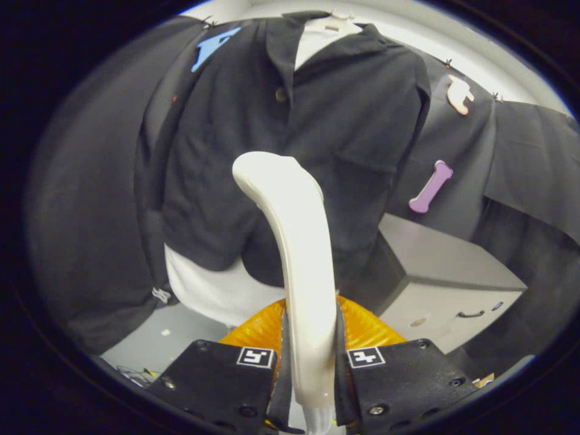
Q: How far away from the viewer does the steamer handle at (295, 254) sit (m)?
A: About 0.117m
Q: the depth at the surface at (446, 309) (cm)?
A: About 22.7cm
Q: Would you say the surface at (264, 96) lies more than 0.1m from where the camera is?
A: Yes
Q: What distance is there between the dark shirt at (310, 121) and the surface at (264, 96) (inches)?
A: About 3.1in
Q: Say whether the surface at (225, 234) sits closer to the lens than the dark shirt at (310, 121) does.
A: No
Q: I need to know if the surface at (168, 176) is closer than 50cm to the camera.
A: Yes
